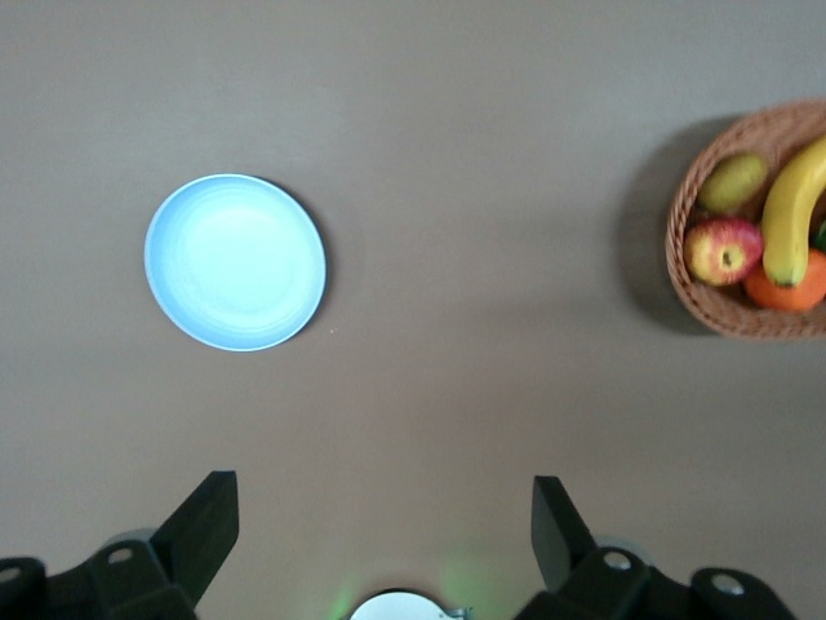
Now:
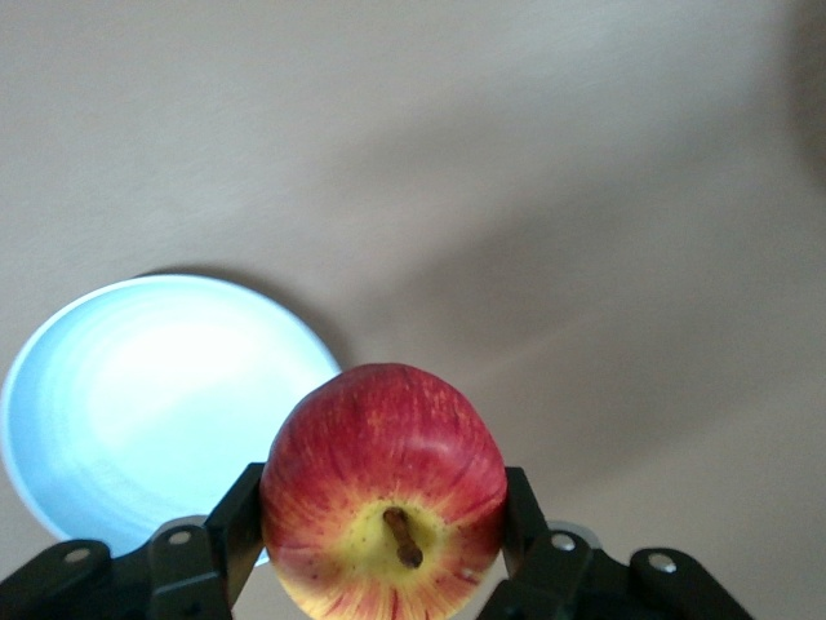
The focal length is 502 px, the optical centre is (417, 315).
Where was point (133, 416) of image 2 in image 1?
[212, 246]
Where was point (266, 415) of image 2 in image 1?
[279, 275]
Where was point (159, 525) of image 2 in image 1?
[198, 310]
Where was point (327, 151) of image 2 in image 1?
[366, 154]
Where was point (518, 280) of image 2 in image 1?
[439, 261]
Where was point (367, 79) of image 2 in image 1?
[399, 127]
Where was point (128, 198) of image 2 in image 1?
[259, 136]
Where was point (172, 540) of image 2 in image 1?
on the gripper
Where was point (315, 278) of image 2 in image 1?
[334, 214]
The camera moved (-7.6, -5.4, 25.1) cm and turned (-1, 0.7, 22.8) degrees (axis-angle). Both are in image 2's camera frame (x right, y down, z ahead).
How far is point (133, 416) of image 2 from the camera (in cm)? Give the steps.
Match in image 1: (212, 246)
Lens distortion: small
Corrected for the turn = (212, 246) rotated by (1, -0.7, -22.8) degrees = (192, 324)
Disparity in y = 324 - 416 = -92 px
Pixels from centre = 324 - 315 = 9 px
Depth = (focal length × move down - pixels from centre × move ahead) / disparity = (502 × (-5.4) - 9 × 25.1) / (-92) = (-2710.8 - 225.9) / (-92) = -2936.7 / (-92) = 31.9 cm
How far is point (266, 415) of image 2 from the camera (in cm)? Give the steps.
Match in image 1: (279, 275)
Lens distortion: small
Corrected for the turn = (279, 275) rotated by (1, -0.7, -22.8) degrees = (266, 324)
Disparity in y = 324 - 415 = -91 px
Pixels from centre = 324 - 315 = 9 px
Depth = (focal length × move down - pixels from centre × move ahead) / disparity = (502 × (-5.4) - 9 × 25.1) / (-91) = (-2710.8 - 225.9) / (-91) = -2936.7 / (-91) = 32.3 cm
